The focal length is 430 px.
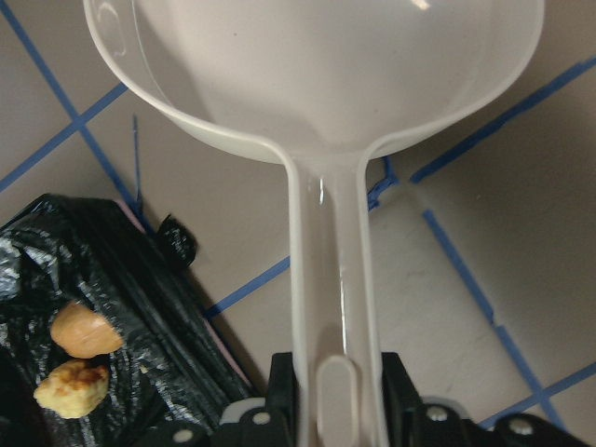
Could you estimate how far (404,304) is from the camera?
0.42m

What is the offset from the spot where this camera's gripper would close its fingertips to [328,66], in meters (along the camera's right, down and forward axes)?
(0.003, -0.147, 0.085)

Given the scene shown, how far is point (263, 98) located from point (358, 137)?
5.8cm

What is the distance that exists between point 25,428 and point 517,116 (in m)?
0.58

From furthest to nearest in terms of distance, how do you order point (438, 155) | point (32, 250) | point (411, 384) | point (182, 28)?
point (438, 155) → point (32, 250) → point (182, 28) → point (411, 384)

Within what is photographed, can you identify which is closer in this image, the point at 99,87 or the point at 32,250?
the point at 32,250

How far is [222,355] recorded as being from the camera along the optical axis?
421 mm

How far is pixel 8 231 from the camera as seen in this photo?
322 millimetres

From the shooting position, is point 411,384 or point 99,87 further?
point 99,87

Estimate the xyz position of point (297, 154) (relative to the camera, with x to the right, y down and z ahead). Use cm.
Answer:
(-0.1, -2.7, 16.6)

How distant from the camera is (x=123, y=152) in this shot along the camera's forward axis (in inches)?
17.31

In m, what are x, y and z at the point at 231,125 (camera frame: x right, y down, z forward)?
(-0.039, -0.056, 0.241)

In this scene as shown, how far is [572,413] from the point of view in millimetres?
407

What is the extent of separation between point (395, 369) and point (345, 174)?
2.78 inches

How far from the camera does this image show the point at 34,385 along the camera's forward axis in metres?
0.46

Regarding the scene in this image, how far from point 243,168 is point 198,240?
0.09 m

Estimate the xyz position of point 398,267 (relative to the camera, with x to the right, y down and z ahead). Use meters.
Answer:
(0.094, 0.041, 0.415)

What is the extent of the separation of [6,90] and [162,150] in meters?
0.18

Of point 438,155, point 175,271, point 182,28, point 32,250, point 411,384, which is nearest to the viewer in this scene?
point 411,384

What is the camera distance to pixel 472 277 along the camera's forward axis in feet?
1.33

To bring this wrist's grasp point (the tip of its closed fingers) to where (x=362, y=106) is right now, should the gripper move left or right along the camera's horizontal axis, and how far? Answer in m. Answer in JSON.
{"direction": "right", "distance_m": 0.023}

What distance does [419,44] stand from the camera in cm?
24.2

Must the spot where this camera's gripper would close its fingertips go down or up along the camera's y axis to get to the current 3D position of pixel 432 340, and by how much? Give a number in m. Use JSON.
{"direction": "down", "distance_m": 0.054}

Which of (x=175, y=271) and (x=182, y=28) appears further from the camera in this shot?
(x=175, y=271)

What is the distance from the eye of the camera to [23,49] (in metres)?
0.44

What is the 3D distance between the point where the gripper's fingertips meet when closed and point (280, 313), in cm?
27.9

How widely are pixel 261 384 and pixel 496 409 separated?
0.23m
